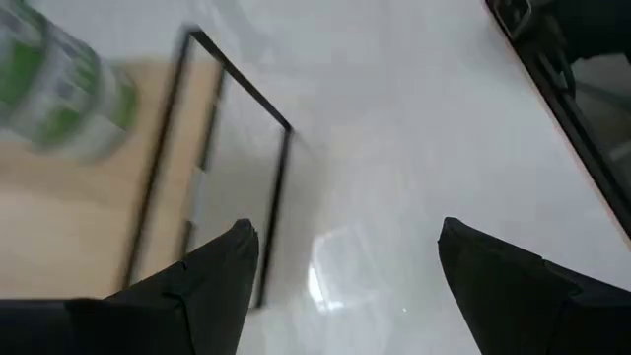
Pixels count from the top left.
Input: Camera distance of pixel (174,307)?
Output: 2.2 inches.
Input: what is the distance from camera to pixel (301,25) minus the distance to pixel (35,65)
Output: 8.8 inches.
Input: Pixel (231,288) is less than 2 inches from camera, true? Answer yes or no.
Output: No.
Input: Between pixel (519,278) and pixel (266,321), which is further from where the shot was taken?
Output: Pixel (266,321).
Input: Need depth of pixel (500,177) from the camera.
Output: 12.1 inches.
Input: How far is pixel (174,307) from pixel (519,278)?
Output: 2.7 inches.
